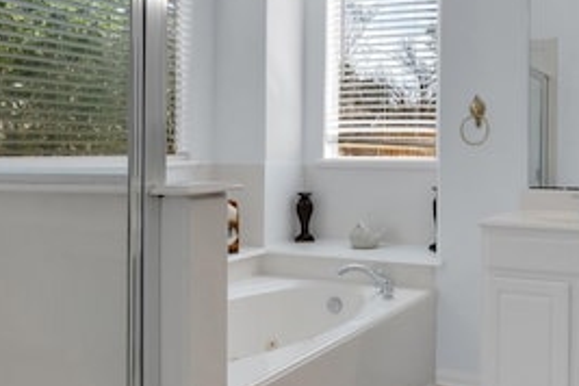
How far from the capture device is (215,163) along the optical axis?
13.7 feet

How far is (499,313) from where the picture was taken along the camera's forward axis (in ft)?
8.66

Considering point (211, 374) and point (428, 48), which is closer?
point (211, 374)

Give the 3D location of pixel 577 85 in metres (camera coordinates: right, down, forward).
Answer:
(1.29, -0.48, 2.92)

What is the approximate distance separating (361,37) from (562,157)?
154cm

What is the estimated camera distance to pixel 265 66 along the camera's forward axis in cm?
396

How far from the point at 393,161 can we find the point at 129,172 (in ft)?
7.21

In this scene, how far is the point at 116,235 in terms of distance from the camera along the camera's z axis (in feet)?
6.58

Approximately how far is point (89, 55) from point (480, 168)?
6.25 ft

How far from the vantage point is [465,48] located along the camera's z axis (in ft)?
10.6

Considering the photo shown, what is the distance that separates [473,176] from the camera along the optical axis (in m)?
3.26

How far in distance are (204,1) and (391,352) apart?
2.27 meters

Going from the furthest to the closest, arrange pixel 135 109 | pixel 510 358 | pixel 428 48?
pixel 428 48 > pixel 510 358 > pixel 135 109

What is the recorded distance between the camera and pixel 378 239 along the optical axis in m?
3.83

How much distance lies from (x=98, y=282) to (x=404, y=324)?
1537 mm

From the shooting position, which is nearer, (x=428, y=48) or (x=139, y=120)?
(x=139, y=120)

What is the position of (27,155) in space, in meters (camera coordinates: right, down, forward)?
(-0.71, -0.11, 2.12)

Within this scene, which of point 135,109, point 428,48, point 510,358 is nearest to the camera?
point 135,109

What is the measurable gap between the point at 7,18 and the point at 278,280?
6.55 ft

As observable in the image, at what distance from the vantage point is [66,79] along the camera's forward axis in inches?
81.4

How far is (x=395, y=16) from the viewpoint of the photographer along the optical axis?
12.9ft

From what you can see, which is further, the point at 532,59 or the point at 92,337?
the point at 532,59

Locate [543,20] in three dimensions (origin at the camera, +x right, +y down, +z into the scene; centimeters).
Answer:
(116, -79, 299)
